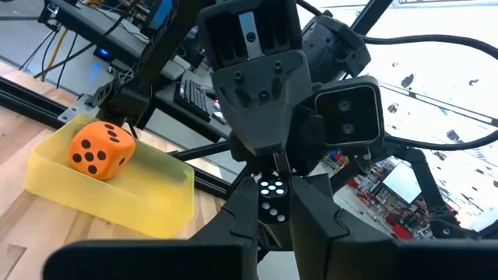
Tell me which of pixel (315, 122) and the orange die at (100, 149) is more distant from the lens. the orange die at (100, 149)
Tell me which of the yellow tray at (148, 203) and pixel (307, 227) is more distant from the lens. the yellow tray at (148, 203)
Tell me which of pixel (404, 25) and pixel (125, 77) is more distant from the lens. pixel (404, 25)
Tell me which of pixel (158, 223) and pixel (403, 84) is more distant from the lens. pixel (403, 84)
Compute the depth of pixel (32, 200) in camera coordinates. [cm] 35.3 cm
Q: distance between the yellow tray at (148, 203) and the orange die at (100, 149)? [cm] 13.4 cm
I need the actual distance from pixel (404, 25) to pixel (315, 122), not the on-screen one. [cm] 451.4 cm
